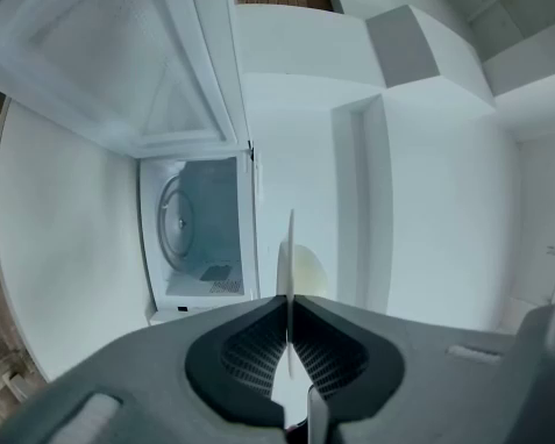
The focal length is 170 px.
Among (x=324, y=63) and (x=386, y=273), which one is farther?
(x=386, y=273)

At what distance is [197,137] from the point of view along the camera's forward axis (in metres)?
0.255

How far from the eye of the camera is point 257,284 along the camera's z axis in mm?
351

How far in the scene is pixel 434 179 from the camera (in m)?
0.560

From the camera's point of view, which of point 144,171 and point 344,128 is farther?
point 344,128

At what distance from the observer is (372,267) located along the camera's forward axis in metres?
0.703

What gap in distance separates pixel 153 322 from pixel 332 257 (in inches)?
25.65

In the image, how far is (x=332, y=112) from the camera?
2.167 feet

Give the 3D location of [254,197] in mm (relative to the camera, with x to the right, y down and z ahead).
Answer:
(-45, -48, 331)

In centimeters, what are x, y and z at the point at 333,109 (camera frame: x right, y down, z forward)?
(23.7, -49.0, 65.2)

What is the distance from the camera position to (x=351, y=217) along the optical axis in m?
0.712

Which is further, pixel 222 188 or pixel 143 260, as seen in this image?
pixel 222 188

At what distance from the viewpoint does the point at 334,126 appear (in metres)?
0.670

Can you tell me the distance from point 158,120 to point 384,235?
74.3 cm

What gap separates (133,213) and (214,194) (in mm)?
294

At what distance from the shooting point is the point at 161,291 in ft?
1.113

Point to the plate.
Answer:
(290, 248)

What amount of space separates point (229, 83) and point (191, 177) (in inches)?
17.64
